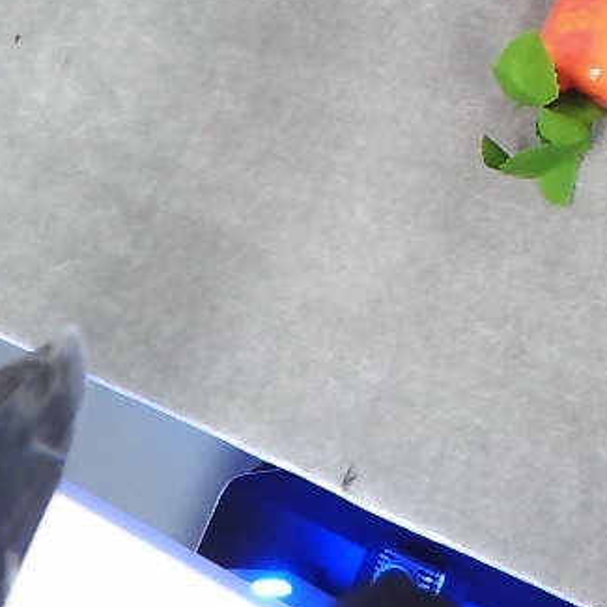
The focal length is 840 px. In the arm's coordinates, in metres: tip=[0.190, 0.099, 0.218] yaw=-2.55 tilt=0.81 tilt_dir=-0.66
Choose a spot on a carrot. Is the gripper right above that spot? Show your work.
Carrot: pixel (596, 25)
Spot straight below the gripper: (547, 469)
Error right in the image ≈ 0.035 m
Error up in the image ≈ 0.162 m
Image right, in the arm's axes = (cos(yaw), sin(yaw)) = (cos(-2.55), sin(-2.55)) = (-0.830, -0.558)
Image up, in the arm's axes = (-sin(yaw), cos(yaw)) = (0.558, -0.830)
Move = error right × image right + error up × image up = 0.035 × (-0.830, -0.558) + 0.162 × (0.558, -0.830) = (0.061, -0.154) m
Goal = tip + move = (0.190, 0.099) + (0.061, -0.154) = (0.251, -0.055) m
Length of the move = √(0.061² + (-0.154)²) = 0.166 m
Lined up (within 0.02 m)? 0.166 ≥ 0.02, so no
